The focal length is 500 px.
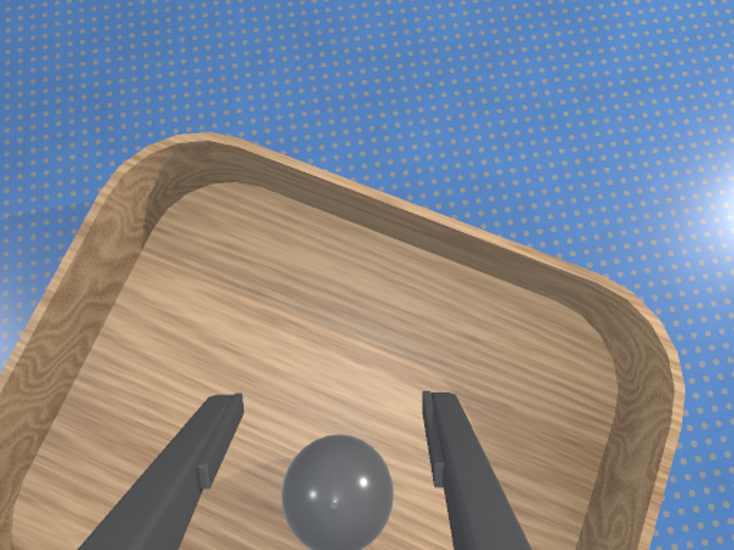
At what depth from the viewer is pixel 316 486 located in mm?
234

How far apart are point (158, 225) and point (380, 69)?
7.10 inches

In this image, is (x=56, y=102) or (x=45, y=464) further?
(x=56, y=102)

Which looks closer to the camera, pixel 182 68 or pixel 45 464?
pixel 45 464

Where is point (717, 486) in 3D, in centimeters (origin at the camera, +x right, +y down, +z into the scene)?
(19.9, 12.0, 28.6)

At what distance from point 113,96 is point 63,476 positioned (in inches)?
9.52

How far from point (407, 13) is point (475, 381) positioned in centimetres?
25.5

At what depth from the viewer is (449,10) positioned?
13.94 inches

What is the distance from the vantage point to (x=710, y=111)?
336 millimetres

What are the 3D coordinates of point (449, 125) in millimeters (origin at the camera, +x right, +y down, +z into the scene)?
(55, -100, 335)

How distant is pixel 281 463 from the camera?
28.8 cm

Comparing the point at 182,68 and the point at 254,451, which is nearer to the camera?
the point at 254,451

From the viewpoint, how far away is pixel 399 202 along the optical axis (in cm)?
26.1

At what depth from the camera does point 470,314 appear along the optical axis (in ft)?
1.002

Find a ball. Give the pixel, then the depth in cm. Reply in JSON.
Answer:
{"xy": [337, 494], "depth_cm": 23.2}

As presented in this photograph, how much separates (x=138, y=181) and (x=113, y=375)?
0.381 feet

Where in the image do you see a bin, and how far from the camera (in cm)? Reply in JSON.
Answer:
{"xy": [323, 355], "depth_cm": 30.1}

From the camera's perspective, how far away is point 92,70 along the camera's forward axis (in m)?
0.346

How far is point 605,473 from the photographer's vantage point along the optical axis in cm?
27.7
